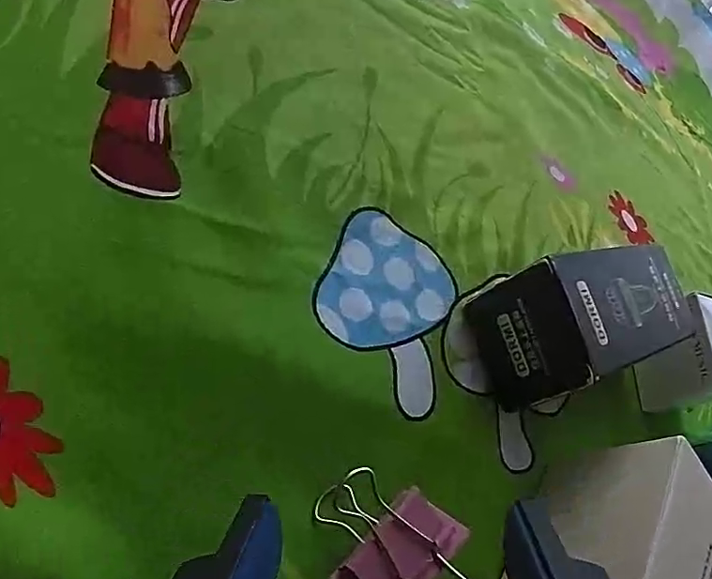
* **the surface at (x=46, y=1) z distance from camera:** 13 cm
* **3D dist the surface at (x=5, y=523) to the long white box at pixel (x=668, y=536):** 15 cm
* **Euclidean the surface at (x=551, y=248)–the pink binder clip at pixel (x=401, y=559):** 15 cm
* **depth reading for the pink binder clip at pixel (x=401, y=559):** 12 cm
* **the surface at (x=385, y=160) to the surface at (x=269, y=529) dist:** 13 cm
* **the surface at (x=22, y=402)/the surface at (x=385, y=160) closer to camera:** the surface at (x=22, y=402)
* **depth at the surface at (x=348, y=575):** 12 cm
